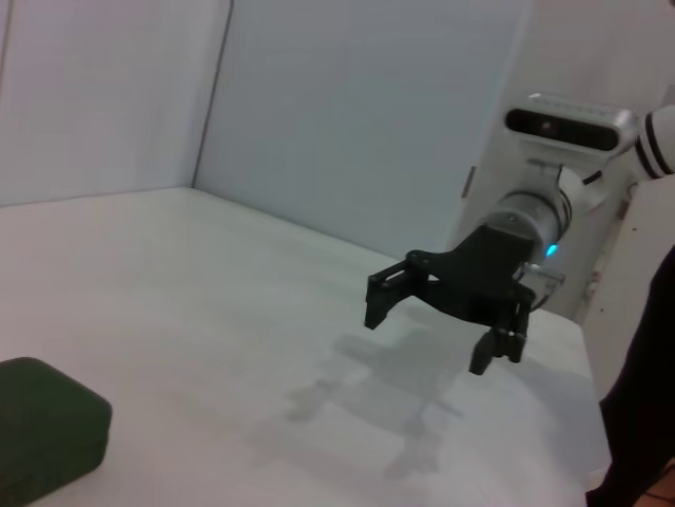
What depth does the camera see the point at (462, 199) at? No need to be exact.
approximately 86 cm

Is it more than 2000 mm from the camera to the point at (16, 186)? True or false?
false

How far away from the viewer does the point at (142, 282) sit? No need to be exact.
approximately 55 cm

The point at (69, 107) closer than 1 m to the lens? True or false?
true

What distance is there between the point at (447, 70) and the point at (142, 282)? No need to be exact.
approximately 49 cm

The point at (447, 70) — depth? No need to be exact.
approximately 83 cm

